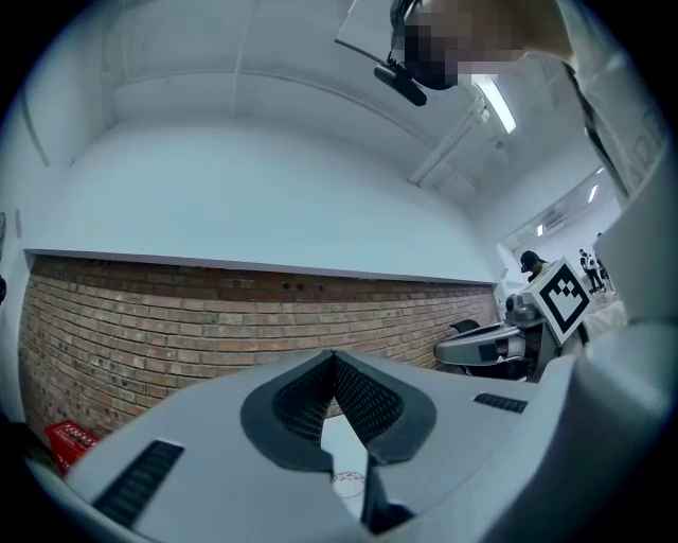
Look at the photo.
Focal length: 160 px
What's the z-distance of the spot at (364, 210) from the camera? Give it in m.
1.202 meters
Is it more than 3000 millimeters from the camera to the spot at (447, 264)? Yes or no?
no
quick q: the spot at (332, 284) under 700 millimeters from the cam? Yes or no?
no
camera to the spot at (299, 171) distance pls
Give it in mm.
1090 millimeters
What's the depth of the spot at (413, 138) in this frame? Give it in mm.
1748 millimeters
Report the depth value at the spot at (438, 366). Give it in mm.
1042 millimeters
